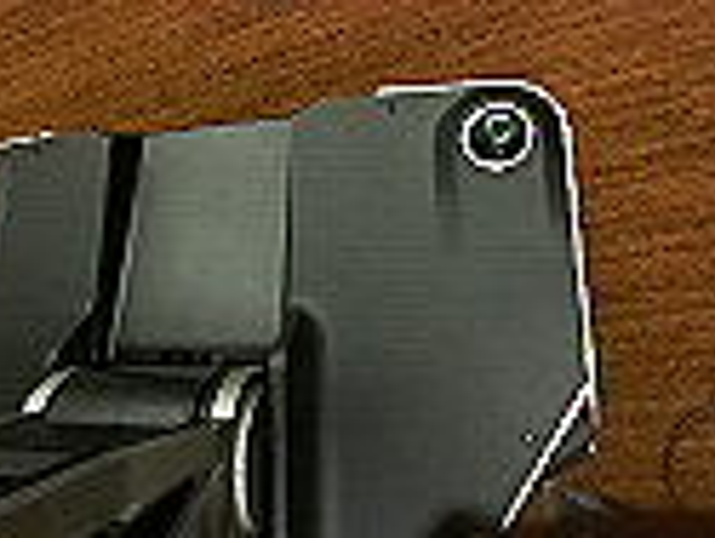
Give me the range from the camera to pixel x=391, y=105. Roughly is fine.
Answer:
Around 439 mm.
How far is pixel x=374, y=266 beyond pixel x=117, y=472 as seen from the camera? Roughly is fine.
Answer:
It's 188 mm deeper.
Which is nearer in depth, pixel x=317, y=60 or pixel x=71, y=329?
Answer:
Pixel x=71, y=329, I think.
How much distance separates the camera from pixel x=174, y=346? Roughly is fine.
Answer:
467 mm from the camera.
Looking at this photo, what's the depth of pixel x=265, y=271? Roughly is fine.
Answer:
Close to 464 mm.
